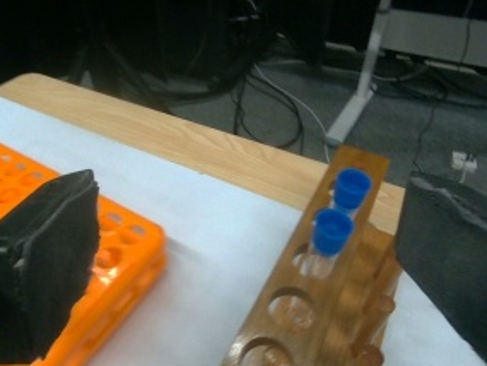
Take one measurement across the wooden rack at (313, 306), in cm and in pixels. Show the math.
True span ≈ 6.0 cm
Edges: (281, 255), (388, 314)
Span in the image = √((388 − 281)² + (314 − 255)²) = 122 px
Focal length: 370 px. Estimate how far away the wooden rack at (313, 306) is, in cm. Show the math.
Depth = focal length × true span ÷ span in the image = 370 × 6.0 ÷ 122 = 18.2 cm
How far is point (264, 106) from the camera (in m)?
1.652
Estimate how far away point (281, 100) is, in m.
1.684
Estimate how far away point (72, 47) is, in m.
1.521
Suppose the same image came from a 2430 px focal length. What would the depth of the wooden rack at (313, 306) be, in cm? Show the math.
Depth = focal length × true span ÷ span in the image = 2430 × 6.0 ÷ 122 = 119.5 cm
